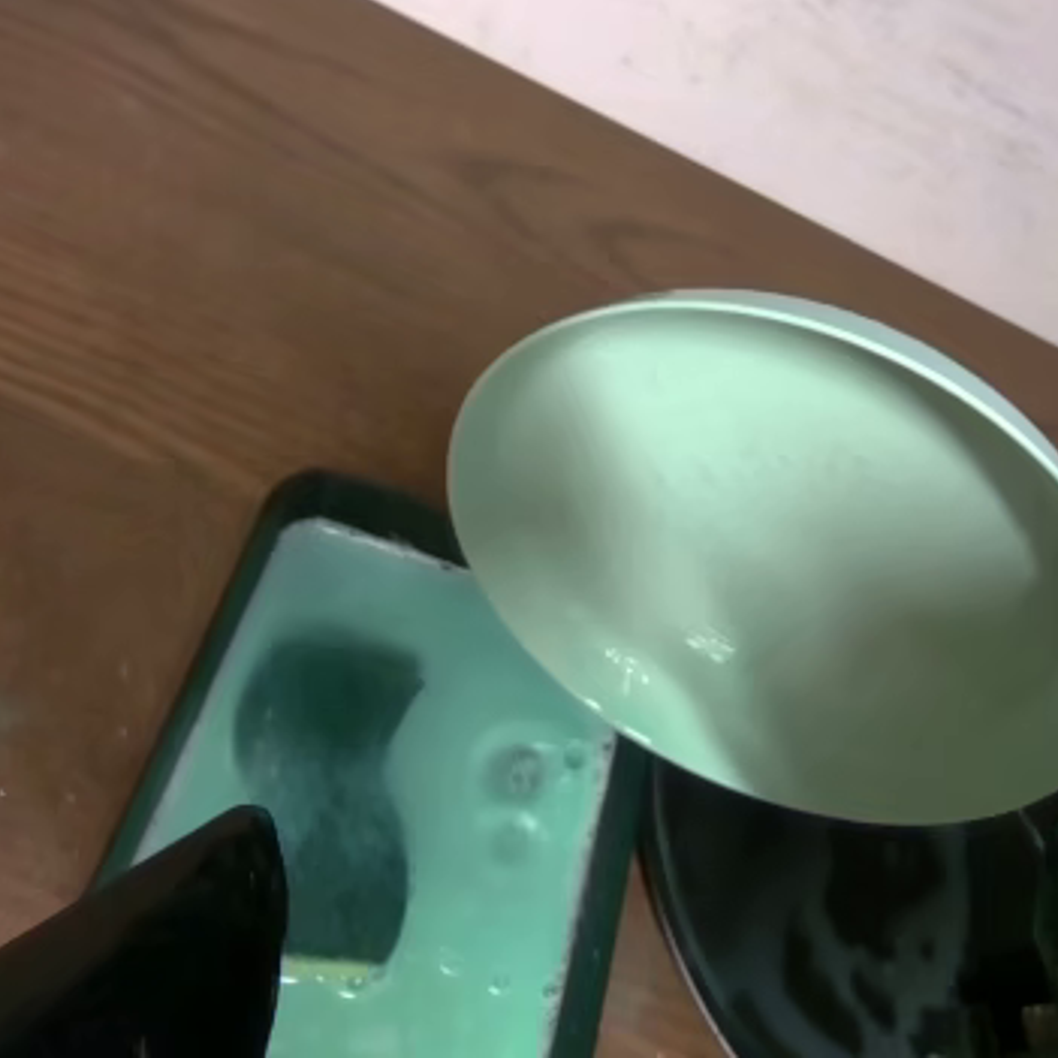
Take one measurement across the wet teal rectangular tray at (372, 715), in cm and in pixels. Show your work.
True span ≈ 19.9 cm
Opposite edges: (175, 702), (620, 903)
Span in pixels = √((620 − 175)² + (903 − 702)²) = 488 px
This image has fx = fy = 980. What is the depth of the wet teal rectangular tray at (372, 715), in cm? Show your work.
Distance = focal length × true span ÷ span in pixels = 980 × 19.9 ÷ 488 = 40.0 cm
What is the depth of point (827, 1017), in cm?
43.8
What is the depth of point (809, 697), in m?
0.306
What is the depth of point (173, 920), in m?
0.075
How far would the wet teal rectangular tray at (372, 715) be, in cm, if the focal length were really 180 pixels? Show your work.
Distance = focal length × true span ÷ span in pixels = 180 × 19.9 ÷ 488 = 7.3 cm
